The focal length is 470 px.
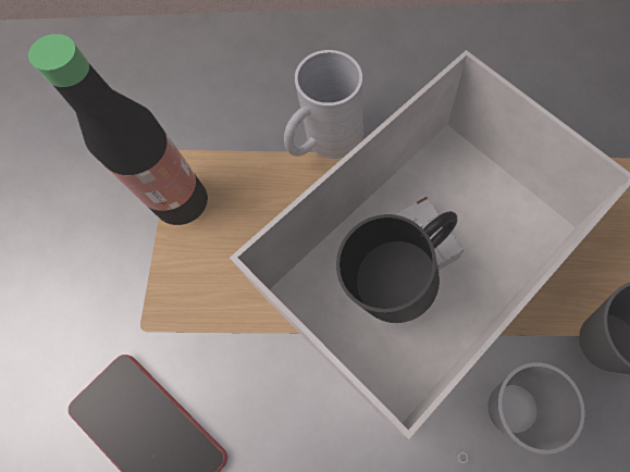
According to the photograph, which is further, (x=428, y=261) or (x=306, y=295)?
(x=306, y=295)

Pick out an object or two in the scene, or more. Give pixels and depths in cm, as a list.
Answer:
- mug [393, 264]: 46.6 cm
- bottle [122, 134]: 40.6 cm

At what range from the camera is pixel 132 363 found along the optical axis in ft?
1.61

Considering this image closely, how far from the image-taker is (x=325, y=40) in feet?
2.06

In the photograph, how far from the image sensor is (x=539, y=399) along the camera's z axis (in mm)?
428

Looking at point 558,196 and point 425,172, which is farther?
point 425,172

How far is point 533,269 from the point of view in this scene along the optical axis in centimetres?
48.5

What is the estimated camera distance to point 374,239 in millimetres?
455

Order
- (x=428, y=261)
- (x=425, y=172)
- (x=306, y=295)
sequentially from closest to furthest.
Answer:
(x=428, y=261) → (x=306, y=295) → (x=425, y=172)

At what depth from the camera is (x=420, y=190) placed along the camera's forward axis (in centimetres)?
53.2

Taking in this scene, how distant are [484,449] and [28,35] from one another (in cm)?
73.7

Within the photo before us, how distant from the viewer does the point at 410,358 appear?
0.47 m

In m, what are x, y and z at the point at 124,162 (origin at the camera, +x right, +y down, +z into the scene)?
(-0.156, -0.061, 0.425)

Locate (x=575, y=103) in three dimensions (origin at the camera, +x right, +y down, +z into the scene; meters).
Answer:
(0.325, -0.166, 0.557)

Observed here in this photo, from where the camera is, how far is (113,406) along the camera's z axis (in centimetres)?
47.9

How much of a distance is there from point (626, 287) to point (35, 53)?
495 mm

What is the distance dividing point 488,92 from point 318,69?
179 mm

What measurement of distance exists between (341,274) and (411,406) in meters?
0.16
